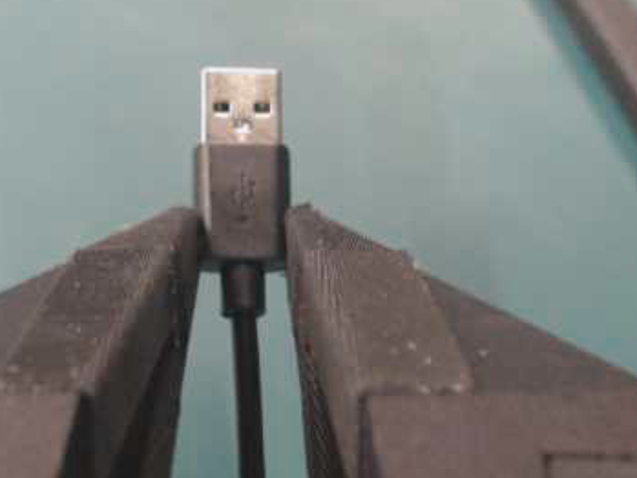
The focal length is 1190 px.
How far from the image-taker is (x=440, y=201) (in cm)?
20.1

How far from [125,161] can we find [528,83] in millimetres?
72

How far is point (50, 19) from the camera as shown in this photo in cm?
20.2

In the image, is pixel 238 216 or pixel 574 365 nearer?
pixel 574 365

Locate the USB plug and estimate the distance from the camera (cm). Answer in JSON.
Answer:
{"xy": [243, 148], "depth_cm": 16.5}

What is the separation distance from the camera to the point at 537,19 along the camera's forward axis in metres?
0.216

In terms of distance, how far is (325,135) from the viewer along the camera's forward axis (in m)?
0.201

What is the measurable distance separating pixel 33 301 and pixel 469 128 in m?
0.114

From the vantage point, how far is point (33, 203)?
0.190 m

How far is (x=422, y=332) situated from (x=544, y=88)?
0.119 m

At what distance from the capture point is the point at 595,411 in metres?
0.086

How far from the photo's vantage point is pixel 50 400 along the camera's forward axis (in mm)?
83

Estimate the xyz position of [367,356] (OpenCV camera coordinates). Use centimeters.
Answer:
(0.4, 1.0, 9.6)

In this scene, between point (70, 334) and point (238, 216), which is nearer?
point (70, 334)

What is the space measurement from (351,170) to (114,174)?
0.040m

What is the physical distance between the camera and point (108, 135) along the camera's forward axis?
0.194m

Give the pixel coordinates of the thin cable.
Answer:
(247,440)

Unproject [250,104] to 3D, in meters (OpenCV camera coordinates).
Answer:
(-0.009, -0.019, 0.166)
